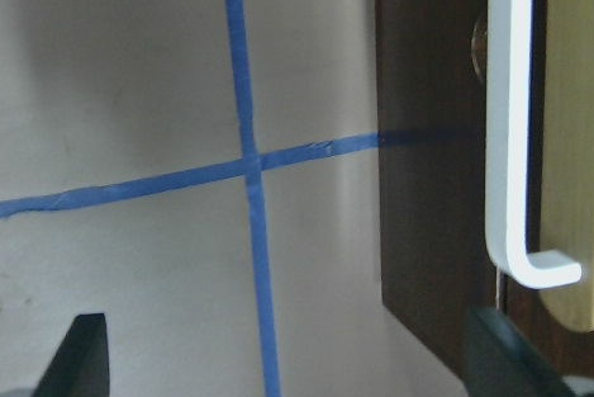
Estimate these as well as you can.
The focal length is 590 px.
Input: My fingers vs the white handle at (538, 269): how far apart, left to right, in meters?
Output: right 0.095 meters
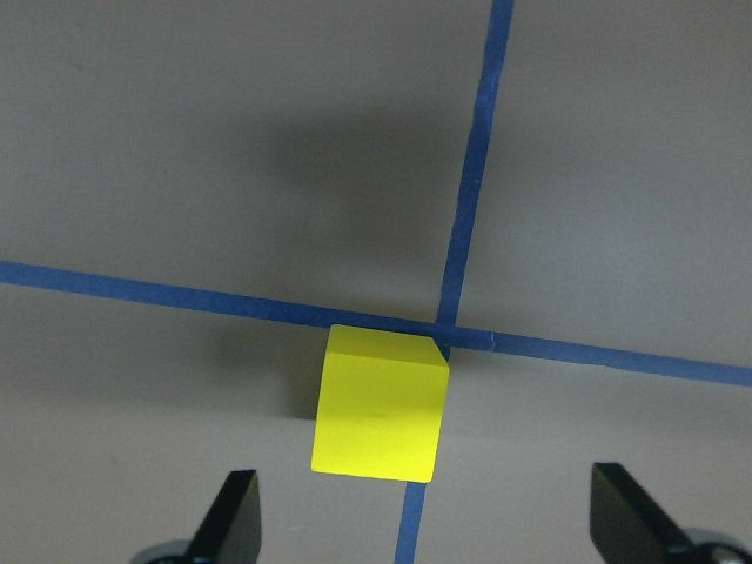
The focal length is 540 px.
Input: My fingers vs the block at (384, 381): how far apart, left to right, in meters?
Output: left 0.011 meters
